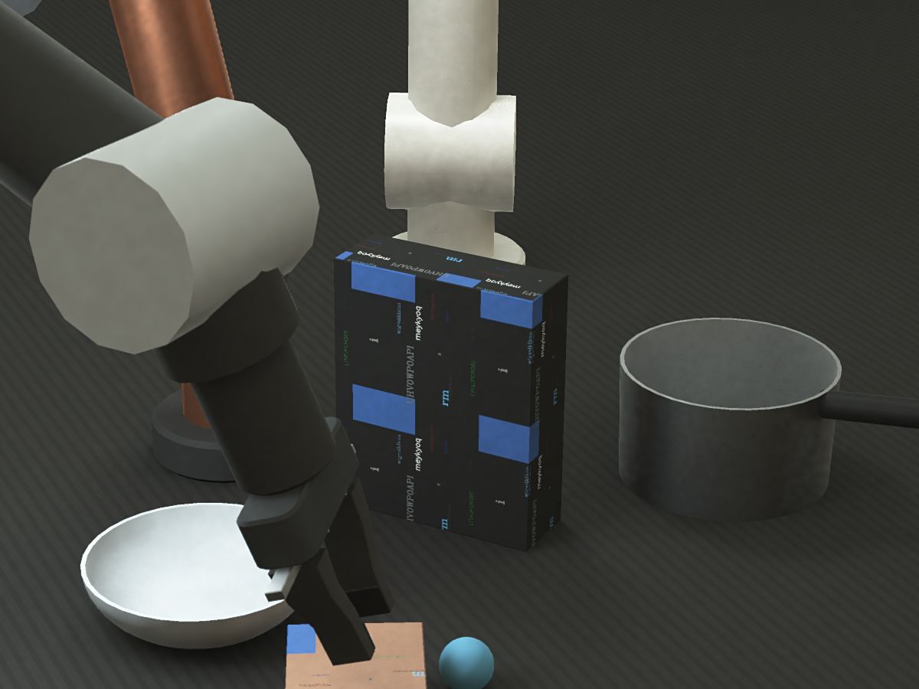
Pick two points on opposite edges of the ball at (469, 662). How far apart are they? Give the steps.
Actual size ≈ 3.5 cm
Opposite edges: (439, 662), (493, 662)
Apparent size = 493 − 439 = 54 px
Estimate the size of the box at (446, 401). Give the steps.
Actual size ≈ 21.0 cm
Opposite edges: (443, 529), (451, 250)
Apparent size = √((451 − 443)² + (529 − 250)²) = 279 px
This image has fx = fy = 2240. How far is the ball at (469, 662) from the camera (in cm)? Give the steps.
Distance from the camera = focal length × actual size / apparent size = 2240 × 3.5 / 54 = 145.2 cm
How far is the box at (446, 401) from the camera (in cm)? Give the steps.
Distance from the camera = focal length × actual size / apparent size = 2240 × 21.0 / 279 = 168.6 cm
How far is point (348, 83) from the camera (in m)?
2.672
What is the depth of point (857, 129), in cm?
253.2
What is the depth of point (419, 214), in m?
2.047
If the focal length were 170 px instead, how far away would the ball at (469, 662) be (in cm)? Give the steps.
Distance from the camera = focal length × actual size / apparent size = 170 × 3.5 / 54 = 11.0 cm
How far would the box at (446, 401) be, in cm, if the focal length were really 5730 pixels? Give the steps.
Distance from the camera = focal length × actual size / apparent size = 5730 × 21.0 / 279 = 431.3 cm
